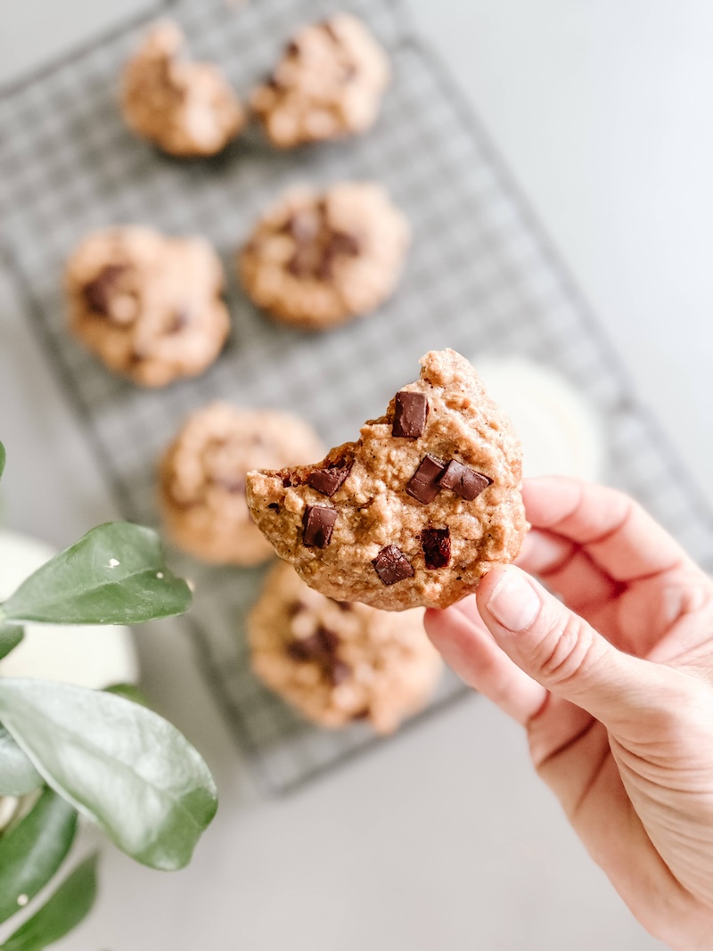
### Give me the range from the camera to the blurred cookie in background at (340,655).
46.0 centimeters.

